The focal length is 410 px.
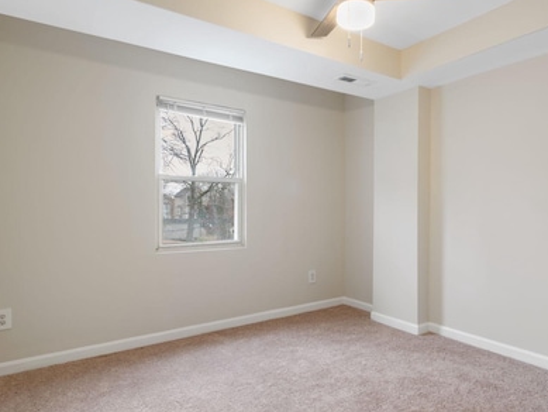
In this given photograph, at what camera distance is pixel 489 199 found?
10.2 ft

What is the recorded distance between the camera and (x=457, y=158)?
335cm

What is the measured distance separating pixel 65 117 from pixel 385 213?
278 cm

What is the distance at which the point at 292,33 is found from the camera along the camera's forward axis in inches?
110

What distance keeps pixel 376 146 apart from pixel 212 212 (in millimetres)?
1720

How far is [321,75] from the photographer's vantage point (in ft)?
11.0

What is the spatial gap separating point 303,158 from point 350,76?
122 cm

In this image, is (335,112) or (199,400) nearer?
(199,400)

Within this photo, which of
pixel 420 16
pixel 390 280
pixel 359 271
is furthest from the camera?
pixel 359 271

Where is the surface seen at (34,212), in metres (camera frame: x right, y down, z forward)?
(-1.66, 0.04, 3.10)

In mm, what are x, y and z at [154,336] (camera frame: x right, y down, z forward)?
(-968, 1079, 3547)

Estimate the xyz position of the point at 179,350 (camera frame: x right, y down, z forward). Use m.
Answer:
(-0.73, 1.14, 3.37)

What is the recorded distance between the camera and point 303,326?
3.90 meters

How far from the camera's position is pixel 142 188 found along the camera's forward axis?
350 cm

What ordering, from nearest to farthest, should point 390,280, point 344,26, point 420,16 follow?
point 344,26 → point 420,16 → point 390,280

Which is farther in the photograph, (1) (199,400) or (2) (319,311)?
(2) (319,311)

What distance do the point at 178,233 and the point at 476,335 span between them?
269 centimetres

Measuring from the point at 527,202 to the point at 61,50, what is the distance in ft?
11.9

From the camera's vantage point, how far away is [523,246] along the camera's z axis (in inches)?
113

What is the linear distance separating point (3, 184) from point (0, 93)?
2.00 ft

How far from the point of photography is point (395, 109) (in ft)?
12.3

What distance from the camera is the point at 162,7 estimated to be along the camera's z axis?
7.71 feet
